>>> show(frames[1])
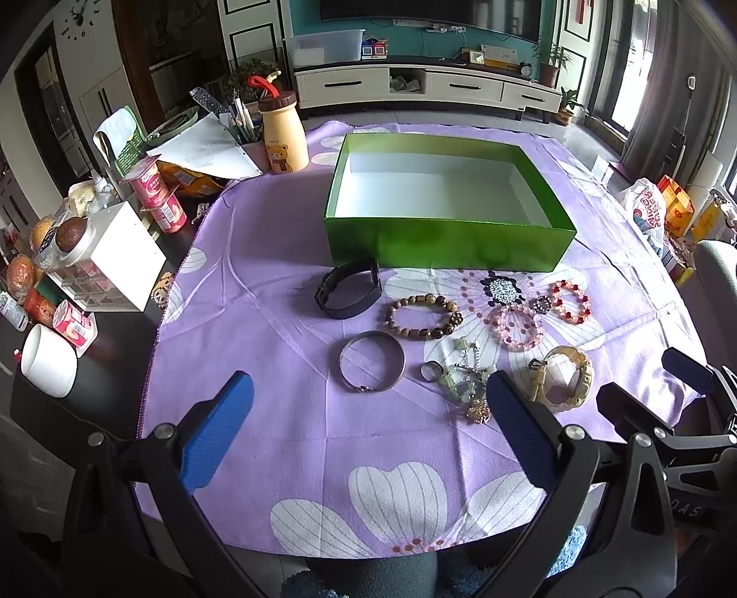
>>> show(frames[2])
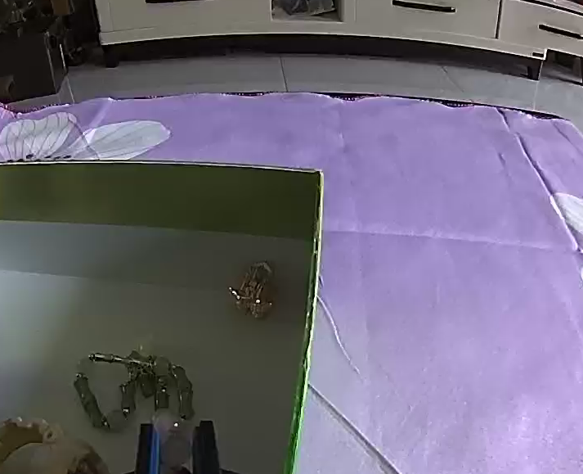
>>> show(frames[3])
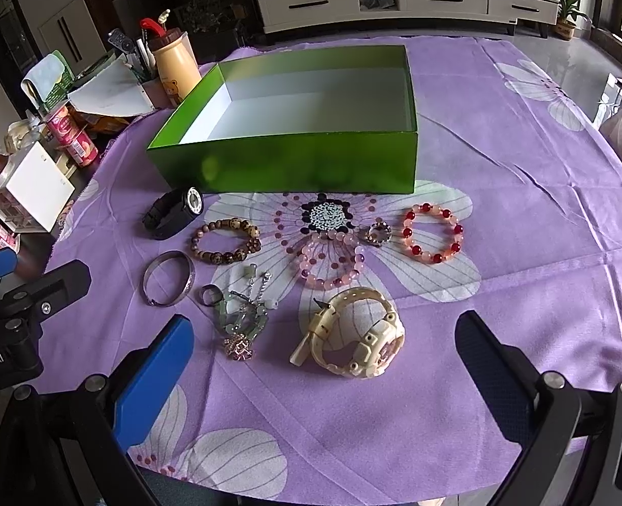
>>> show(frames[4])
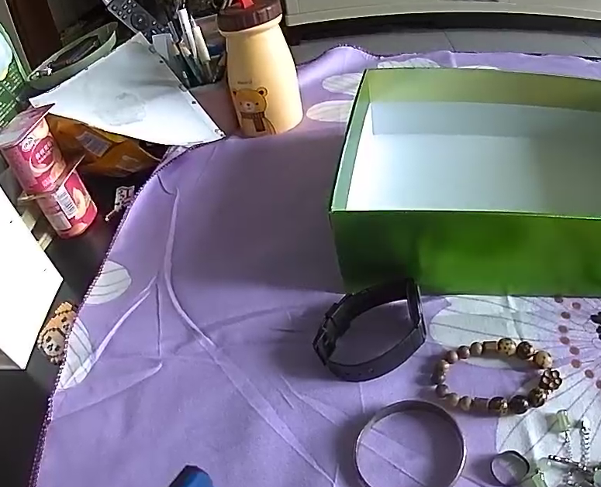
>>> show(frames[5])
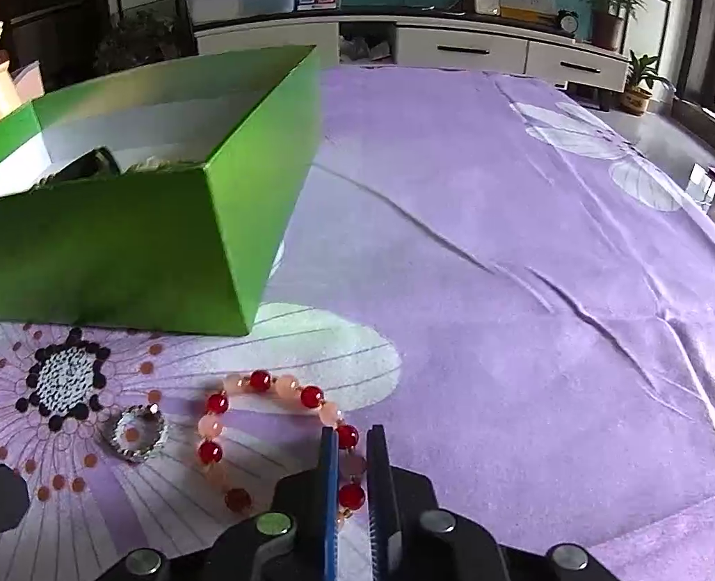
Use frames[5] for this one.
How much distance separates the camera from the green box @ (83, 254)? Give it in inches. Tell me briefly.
5.4 inches or so.
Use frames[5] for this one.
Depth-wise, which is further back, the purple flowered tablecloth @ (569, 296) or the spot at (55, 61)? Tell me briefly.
Farther: the spot at (55, 61)
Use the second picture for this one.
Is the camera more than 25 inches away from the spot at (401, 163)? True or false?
false
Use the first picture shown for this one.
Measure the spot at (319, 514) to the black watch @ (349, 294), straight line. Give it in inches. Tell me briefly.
Somewhere around 8.6 inches.
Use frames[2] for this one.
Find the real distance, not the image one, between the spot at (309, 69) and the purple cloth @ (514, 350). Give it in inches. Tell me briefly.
Close to 61.8 inches.
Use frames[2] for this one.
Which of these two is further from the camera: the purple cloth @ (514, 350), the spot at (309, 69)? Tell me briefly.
The spot at (309, 69) is deeper.
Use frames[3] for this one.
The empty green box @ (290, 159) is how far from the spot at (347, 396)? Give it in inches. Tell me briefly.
Just about 8.0 inches.
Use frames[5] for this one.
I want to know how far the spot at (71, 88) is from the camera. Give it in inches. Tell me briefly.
About 10.9 inches from the camera.
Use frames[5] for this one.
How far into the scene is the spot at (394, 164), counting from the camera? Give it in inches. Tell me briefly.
Roughly 10.9 inches from the viewpoint.
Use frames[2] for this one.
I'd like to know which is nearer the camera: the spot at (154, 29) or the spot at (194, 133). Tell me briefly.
Pretty sure it's the spot at (194, 133).
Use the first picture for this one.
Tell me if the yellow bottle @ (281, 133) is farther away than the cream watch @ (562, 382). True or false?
true
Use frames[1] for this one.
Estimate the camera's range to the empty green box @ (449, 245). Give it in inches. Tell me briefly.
Somewhere near 11.1 inches.
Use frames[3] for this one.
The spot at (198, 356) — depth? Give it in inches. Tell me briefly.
Roughly 9.4 inches.
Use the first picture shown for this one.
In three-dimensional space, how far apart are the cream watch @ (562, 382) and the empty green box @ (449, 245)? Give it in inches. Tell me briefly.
About 7.4 inches.
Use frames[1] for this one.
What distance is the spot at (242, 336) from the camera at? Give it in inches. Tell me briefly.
10.7 inches or so.
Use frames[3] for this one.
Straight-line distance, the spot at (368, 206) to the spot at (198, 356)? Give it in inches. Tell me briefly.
That's roughly 7.9 inches.
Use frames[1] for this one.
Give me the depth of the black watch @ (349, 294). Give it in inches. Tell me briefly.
I'd say 11.7 inches.
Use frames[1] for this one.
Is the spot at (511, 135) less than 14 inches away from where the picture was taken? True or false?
false
